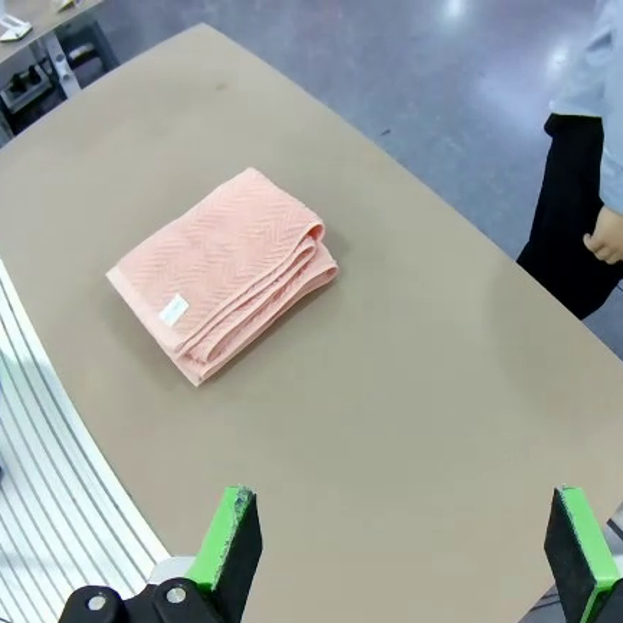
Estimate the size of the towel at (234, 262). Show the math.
Physical span: about 25.6 cm
Opposite edges: (149, 330), (306, 206)
Apparent span = sqrt((306 - 149)^2 + (330 - 206)^2) = 200 px
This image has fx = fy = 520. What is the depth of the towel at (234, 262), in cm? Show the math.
Distance from the camera = focal length * physical span / apparent span = 520 * 25.6 / 200 = 66.6 cm
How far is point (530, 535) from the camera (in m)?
0.585
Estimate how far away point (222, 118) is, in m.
0.811
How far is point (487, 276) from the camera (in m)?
0.715
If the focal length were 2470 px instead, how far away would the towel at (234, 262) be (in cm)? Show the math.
Distance from the camera = focal length * physical span / apparent span = 2470 * 25.6 / 200 = 316.2 cm
